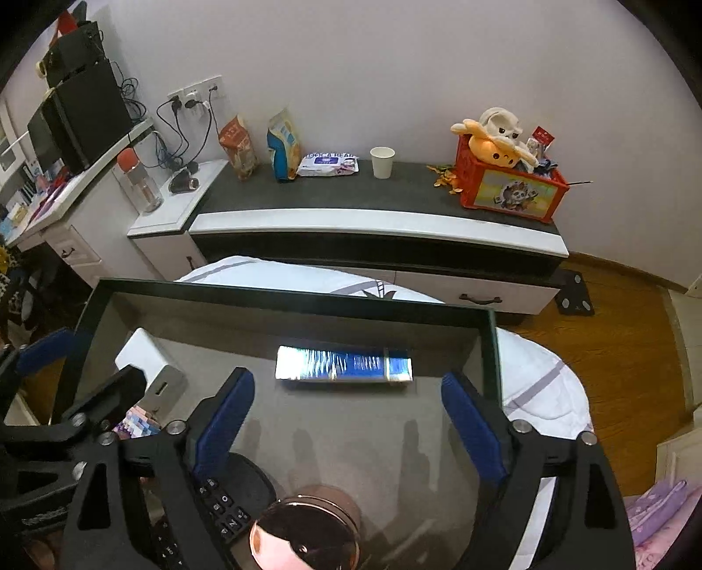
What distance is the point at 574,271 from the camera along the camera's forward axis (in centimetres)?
103.3

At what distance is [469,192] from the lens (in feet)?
2.170

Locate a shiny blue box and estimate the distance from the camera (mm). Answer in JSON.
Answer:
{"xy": [342, 363], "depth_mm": 156}

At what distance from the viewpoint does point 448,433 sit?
14.0 centimetres

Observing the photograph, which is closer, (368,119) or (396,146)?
(368,119)

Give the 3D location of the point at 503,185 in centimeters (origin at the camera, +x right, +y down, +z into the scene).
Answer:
(43.5, -31.9, 61.0)

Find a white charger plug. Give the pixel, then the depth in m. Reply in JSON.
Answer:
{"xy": [140, 355], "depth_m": 0.152}

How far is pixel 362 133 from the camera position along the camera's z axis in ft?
2.552

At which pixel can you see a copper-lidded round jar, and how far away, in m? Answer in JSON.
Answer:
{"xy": [307, 530], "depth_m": 0.077}

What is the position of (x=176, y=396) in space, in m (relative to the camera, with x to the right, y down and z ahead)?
(-0.123, 0.069, 0.160)

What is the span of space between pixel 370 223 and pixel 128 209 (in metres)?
0.872

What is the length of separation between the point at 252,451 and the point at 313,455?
38mm

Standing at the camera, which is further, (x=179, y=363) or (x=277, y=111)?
(x=277, y=111)

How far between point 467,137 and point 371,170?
33.5 cm

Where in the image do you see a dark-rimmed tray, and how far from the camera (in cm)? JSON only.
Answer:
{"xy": [285, 297], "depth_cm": 14.0}

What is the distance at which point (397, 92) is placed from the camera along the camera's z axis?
2.079 feet

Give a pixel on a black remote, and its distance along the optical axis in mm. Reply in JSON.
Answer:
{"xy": [219, 504], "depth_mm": 107}

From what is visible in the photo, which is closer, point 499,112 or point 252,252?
point 499,112

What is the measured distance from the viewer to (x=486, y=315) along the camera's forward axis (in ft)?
0.406

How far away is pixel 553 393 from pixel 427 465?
0.349 ft

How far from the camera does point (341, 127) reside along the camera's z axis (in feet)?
2.511

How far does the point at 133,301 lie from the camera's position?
170 mm
